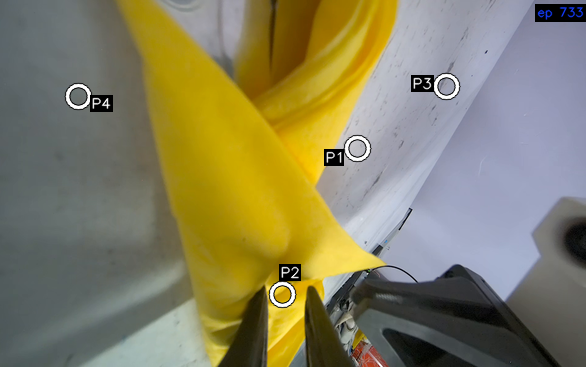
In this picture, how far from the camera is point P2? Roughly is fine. 4in
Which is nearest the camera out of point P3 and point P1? point P1
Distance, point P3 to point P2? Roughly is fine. 10in
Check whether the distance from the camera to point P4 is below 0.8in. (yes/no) no
